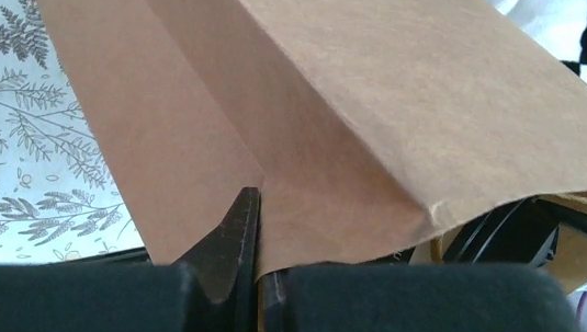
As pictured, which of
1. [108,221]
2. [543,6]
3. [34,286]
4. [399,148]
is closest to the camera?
[34,286]

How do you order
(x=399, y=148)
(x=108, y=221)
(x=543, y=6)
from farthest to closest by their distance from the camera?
(x=543, y=6), (x=108, y=221), (x=399, y=148)

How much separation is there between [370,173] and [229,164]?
2.00 inches

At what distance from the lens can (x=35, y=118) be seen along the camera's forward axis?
31.5cm

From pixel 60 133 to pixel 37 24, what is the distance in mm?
77

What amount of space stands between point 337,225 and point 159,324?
0.08m

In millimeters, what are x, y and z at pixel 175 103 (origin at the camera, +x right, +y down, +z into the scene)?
(-40, -21, 157)

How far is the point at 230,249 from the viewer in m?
0.09

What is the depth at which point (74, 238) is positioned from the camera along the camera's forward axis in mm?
342

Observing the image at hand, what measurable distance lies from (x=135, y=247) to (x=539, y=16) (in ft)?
1.50

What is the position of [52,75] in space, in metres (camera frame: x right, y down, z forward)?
(-0.170, -0.064, 0.318)

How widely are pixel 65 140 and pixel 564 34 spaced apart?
0.48m

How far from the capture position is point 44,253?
0.33 metres

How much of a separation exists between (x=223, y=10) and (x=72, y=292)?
0.12 meters

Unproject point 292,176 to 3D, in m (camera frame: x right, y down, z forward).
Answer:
(0.000, 0.003, 0.121)

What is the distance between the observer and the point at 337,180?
0.11 metres

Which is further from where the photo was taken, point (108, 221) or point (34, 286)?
point (108, 221)

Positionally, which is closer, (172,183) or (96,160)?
(172,183)

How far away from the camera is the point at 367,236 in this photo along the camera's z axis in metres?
0.10

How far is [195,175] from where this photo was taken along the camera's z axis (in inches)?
5.96

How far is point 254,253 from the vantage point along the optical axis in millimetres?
91

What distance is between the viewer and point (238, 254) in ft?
0.29

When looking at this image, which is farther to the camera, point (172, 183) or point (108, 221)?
point (108, 221)
